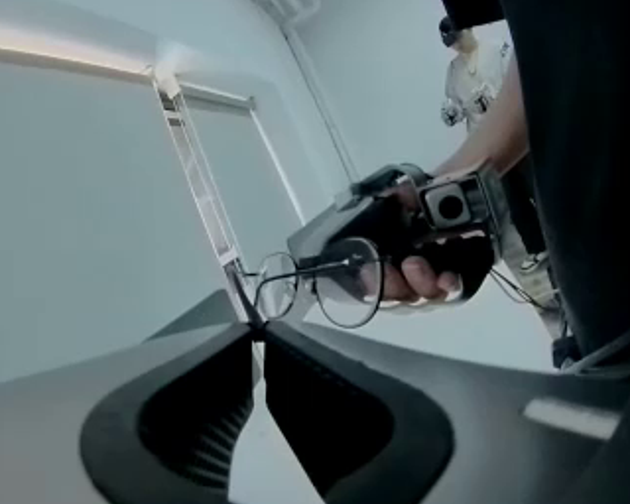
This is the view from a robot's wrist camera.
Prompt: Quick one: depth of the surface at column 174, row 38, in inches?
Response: Roughly 32.3 inches.

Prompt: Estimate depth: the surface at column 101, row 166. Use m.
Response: It's roughly 0.653 meters from the lens.

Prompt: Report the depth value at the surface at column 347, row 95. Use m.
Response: About 2.252 meters.

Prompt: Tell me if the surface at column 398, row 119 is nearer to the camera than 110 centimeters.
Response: no

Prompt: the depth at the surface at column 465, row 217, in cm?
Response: Depth: 21.8 centimeters.

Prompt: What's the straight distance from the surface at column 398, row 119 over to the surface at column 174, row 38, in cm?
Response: Approximately 181.7 centimeters.

